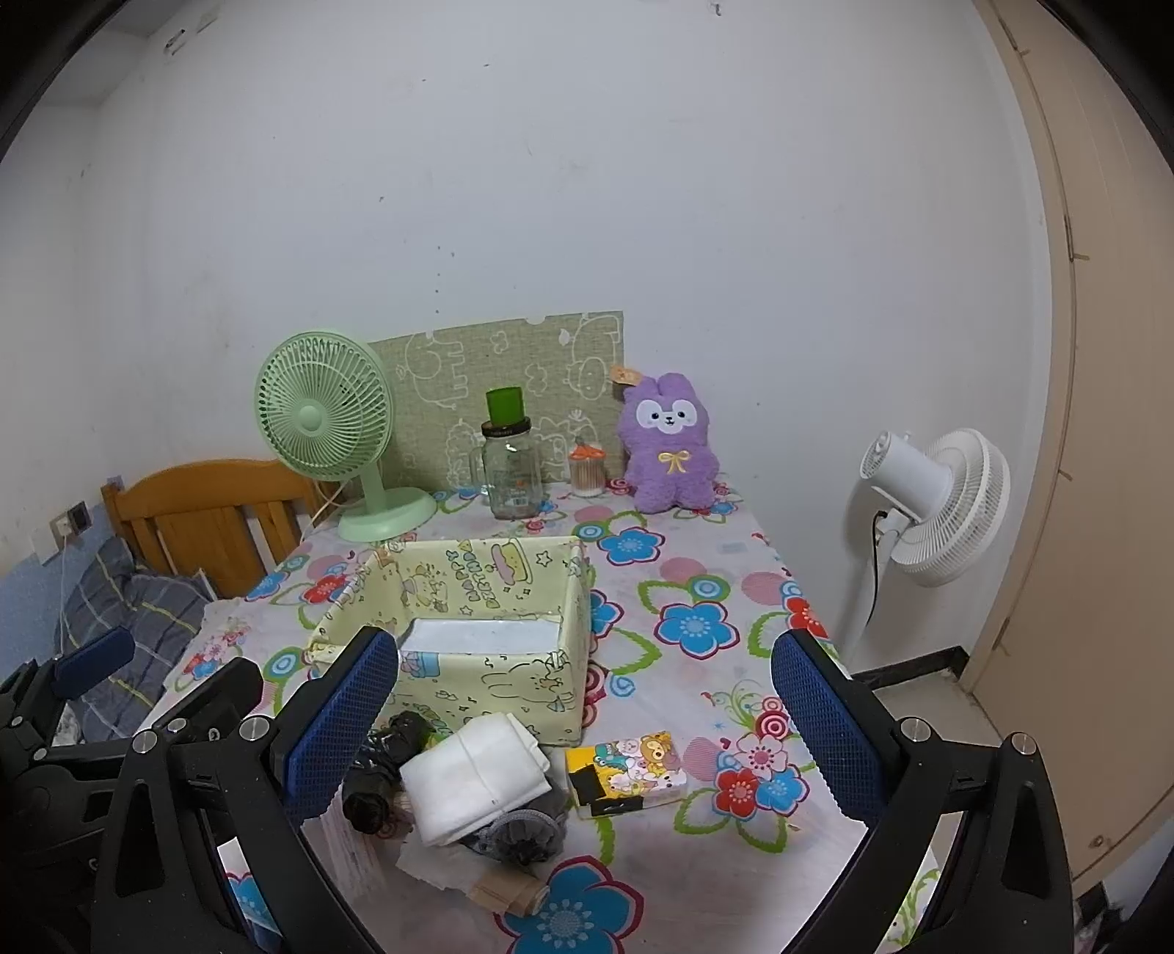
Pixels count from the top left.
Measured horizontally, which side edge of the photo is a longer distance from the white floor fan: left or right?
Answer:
left
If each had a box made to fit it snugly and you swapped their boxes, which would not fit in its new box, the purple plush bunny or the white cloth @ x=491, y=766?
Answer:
the purple plush bunny
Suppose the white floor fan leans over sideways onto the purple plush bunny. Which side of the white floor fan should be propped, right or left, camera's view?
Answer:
left
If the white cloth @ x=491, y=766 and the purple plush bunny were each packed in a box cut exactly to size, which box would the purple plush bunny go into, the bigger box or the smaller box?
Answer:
the bigger box
